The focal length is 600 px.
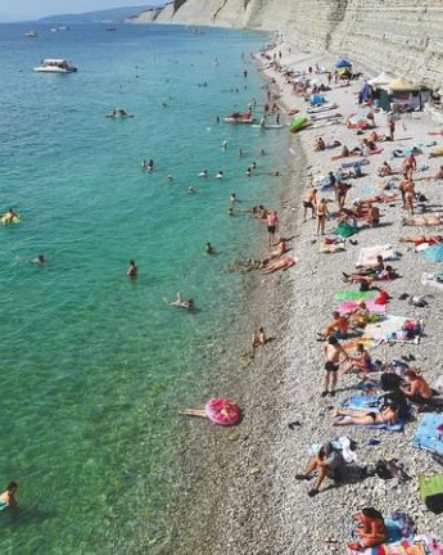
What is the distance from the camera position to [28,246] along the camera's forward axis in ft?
87.2

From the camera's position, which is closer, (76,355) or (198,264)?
(76,355)

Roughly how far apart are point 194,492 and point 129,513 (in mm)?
1478

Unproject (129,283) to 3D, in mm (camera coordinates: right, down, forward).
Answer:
(-3565, 210, 23023)

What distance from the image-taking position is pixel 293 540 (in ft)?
38.7

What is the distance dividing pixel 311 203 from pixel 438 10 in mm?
21869

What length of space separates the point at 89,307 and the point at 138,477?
8490mm

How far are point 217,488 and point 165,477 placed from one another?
1.25 m

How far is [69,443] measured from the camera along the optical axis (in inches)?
585

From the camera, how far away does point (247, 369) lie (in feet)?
57.9

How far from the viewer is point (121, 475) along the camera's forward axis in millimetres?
13982

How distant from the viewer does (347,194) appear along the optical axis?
29.7m

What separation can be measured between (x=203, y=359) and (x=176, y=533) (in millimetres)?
6362

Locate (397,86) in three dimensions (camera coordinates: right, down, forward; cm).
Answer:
(1181, -1283, 4017)

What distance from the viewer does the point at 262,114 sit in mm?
53044

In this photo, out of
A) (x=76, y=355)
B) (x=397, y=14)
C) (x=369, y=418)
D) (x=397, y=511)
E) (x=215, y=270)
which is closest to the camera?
(x=397, y=511)

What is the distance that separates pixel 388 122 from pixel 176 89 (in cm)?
4067

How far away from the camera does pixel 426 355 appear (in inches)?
632

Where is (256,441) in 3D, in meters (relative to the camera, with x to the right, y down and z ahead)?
(0.80, 3.87, 14.75)

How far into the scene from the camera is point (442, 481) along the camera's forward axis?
12.0m

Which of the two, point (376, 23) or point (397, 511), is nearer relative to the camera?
point (397, 511)

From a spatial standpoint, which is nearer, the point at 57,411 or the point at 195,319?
the point at 57,411

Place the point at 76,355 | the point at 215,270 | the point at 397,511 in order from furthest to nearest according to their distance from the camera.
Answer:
1. the point at 215,270
2. the point at 76,355
3. the point at 397,511
